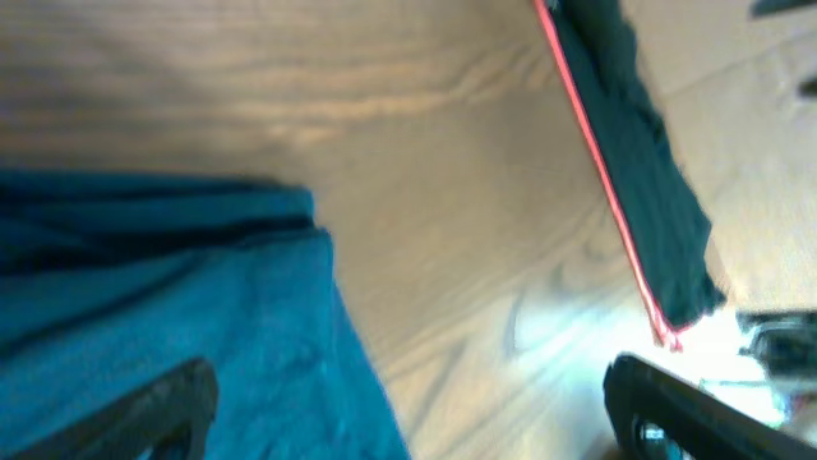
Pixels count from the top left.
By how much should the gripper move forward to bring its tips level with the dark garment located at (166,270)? About 9 cm.
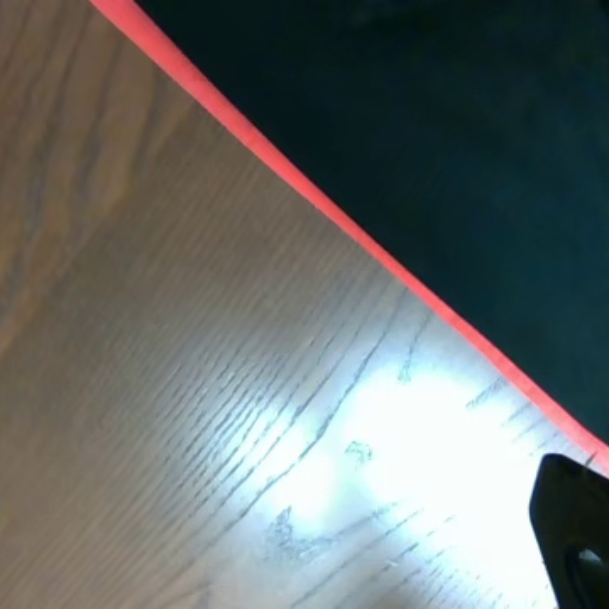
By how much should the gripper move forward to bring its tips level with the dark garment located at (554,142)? About 20 cm.
